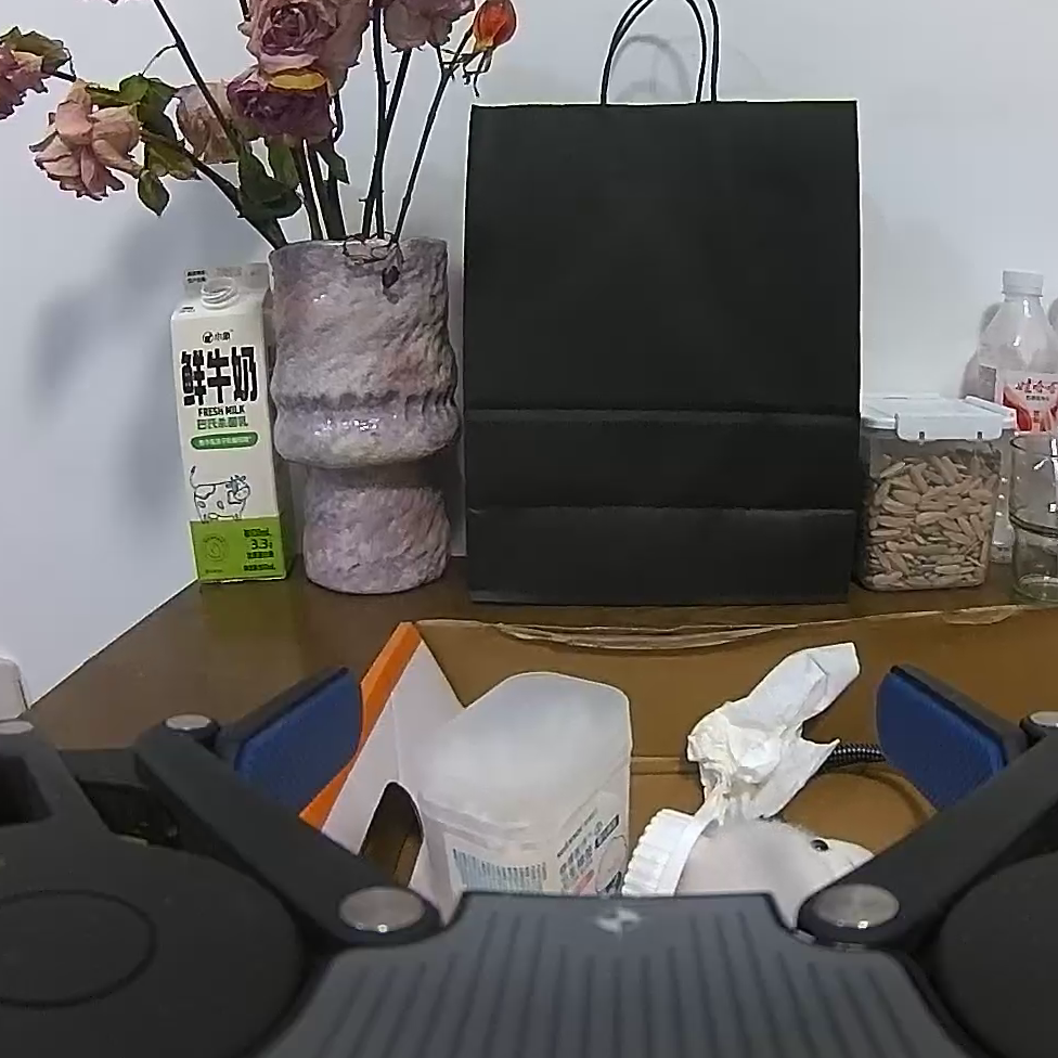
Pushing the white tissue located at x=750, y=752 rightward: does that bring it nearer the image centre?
no

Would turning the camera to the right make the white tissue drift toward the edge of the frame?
no

